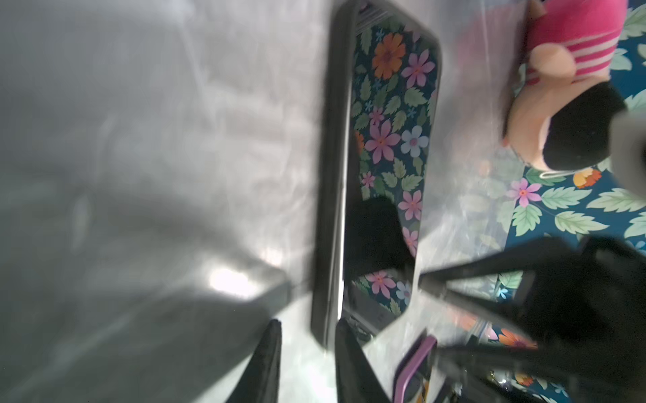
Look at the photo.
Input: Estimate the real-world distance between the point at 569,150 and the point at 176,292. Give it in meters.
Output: I'd say 0.368 meters.
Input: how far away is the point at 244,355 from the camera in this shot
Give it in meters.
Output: The camera is 0.092 meters from the point at 244,355.
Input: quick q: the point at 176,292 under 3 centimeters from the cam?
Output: Nope
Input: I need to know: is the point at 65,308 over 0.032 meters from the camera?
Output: Yep
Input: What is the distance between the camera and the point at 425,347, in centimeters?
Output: Close to 23.0 centimeters.
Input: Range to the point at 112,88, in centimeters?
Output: Approximately 5.1 centimeters.
